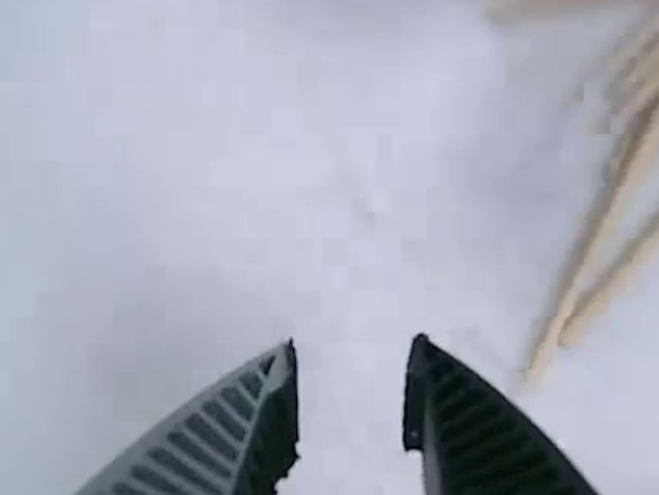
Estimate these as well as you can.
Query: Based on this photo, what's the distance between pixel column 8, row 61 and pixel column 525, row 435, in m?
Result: 0.318m
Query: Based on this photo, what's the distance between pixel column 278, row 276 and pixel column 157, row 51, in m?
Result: 0.110m
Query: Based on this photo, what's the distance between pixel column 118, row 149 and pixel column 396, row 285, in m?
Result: 0.140m
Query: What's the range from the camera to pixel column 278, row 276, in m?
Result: 0.310m
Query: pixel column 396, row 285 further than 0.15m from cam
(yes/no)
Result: yes
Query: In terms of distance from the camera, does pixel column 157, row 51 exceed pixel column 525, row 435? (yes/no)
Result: yes
